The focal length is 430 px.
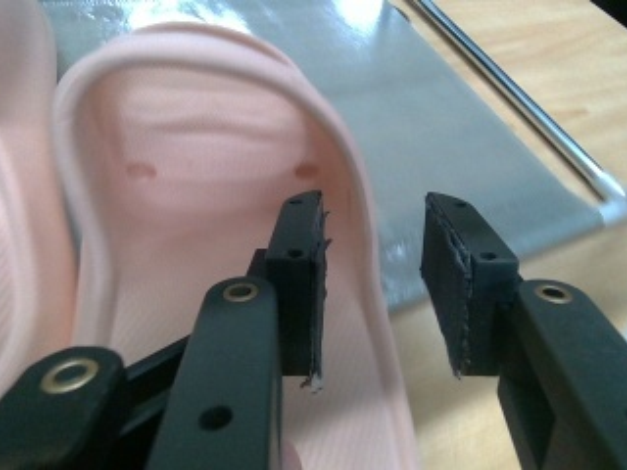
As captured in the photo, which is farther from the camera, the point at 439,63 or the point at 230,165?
the point at 439,63

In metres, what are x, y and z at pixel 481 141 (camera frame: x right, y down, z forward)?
(0.098, -0.054, 0.241)

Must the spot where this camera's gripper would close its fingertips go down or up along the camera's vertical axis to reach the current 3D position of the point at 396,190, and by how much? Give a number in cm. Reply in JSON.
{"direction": "up", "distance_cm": 2.4}

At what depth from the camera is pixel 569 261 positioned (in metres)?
0.20

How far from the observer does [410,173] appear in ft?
0.71

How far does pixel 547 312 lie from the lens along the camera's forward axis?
67 mm

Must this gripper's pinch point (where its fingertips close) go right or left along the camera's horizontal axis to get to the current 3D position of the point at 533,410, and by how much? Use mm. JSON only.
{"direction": "right", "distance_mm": 17}

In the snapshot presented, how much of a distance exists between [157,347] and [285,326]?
3.00 inches

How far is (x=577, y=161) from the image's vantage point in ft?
0.78

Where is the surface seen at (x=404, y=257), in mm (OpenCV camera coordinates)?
(40, 10, 185)

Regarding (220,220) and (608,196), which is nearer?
(220,220)

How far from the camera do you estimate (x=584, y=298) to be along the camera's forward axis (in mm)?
70

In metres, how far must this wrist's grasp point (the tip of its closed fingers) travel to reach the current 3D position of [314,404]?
0.06

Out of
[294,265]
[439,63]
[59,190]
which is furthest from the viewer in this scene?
[439,63]

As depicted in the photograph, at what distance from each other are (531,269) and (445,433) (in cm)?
9.2

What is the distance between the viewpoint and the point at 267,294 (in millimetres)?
76

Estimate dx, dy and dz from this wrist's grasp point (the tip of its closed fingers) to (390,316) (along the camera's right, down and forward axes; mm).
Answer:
(13, 31, 60)

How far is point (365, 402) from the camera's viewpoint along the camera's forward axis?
0.465 feet

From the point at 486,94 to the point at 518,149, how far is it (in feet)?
0.18

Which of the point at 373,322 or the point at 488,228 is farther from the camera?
the point at 373,322

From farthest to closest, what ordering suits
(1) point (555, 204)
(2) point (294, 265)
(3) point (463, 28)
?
(3) point (463, 28) > (1) point (555, 204) > (2) point (294, 265)

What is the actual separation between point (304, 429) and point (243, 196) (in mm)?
93

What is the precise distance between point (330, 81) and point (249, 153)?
10.4cm

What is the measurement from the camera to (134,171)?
173mm

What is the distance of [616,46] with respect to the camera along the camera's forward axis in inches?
13.83

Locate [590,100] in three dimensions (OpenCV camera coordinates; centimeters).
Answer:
(20.0, -9.7, 29.1)

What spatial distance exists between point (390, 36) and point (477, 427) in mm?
255
